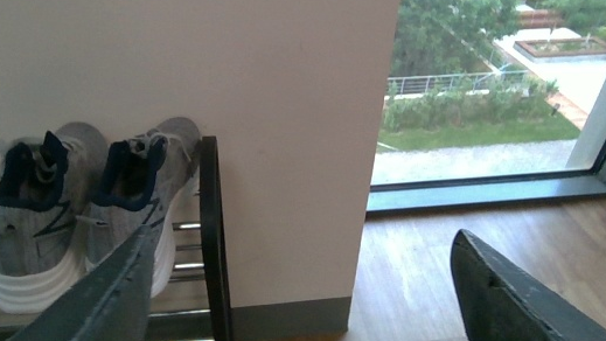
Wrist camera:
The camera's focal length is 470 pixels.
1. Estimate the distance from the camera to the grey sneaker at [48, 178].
Depth: 18.8 inches.
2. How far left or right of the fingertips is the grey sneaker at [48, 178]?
Probably 9.1 inches to the left.
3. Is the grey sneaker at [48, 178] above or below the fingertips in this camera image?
The grey sneaker at [48, 178] appears above the fingertips in the camera image.
